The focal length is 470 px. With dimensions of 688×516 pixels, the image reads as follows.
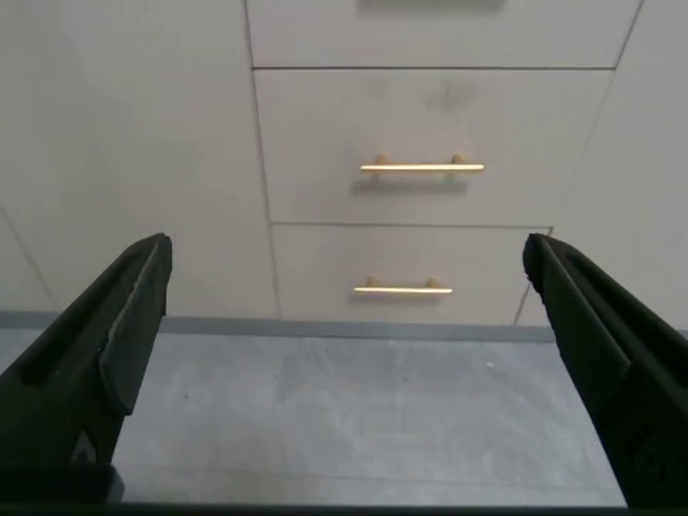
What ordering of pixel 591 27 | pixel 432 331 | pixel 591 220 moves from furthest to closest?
1. pixel 432 331
2. pixel 591 220
3. pixel 591 27

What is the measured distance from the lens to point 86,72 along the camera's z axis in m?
0.492

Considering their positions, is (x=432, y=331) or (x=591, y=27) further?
(x=432, y=331)

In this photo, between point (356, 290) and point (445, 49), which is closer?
point (445, 49)

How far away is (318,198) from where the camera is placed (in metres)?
0.598

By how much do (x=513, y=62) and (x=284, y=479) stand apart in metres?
0.619

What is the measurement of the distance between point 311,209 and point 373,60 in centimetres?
20.1

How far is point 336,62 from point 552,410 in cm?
62.5

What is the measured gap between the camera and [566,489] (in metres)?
0.679

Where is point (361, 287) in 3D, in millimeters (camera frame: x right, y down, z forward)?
(24, 43, 685)

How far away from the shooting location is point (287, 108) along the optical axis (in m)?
0.519

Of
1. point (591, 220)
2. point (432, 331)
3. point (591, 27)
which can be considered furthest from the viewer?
point (432, 331)

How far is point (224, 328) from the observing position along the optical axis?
85.9cm

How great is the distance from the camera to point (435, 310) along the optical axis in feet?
2.410

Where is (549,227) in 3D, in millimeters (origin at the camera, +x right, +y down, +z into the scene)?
(269, -41, 632)

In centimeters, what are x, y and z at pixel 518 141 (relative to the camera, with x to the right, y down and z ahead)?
(19.7, -13.4, 54.7)

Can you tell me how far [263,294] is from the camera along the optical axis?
0.716 meters

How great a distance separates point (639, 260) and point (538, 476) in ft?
1.111

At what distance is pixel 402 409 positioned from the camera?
0.759 meters

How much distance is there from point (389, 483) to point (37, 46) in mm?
705

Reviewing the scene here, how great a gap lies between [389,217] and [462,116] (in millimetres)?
155

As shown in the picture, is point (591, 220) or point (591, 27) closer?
point (591, 27)

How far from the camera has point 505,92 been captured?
1.670 ft
